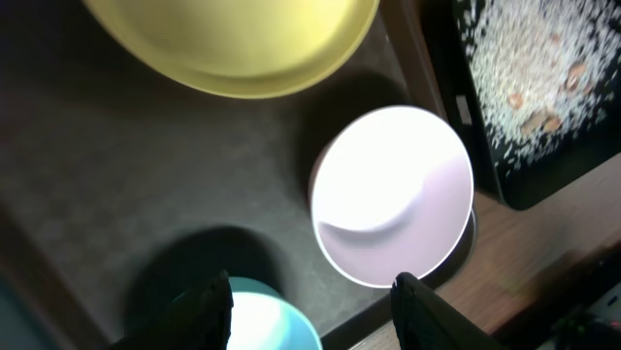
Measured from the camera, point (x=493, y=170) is 0.243 m away.
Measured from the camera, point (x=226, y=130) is 0.211 m away.
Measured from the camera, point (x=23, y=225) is 0.184 m away.
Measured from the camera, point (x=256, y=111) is 0.215 m away.
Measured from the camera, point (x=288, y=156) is 0.227 m away.
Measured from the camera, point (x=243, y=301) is 0.220 m away.
